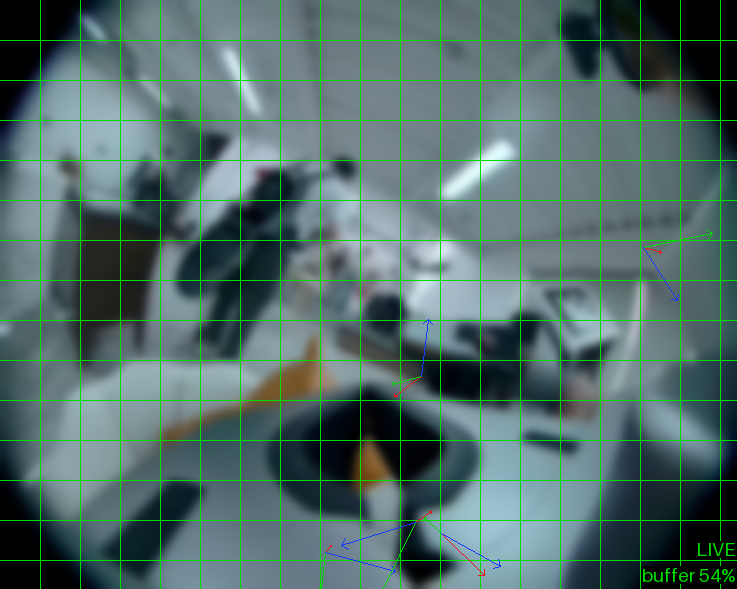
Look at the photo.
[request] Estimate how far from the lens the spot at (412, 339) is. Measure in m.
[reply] 0.15 m.
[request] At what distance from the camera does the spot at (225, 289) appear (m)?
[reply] 0.92 m.
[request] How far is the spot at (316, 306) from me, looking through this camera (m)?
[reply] 3.10 m.
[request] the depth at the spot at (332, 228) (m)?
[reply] 0.94 m.
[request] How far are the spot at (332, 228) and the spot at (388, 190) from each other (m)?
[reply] 2.60 m.
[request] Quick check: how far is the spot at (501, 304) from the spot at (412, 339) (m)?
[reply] 3.05 m.
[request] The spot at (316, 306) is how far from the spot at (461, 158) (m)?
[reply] 3.14 m.
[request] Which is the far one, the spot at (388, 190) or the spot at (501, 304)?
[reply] The spot at (388, 190).
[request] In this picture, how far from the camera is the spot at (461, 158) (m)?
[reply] 1.62 m.
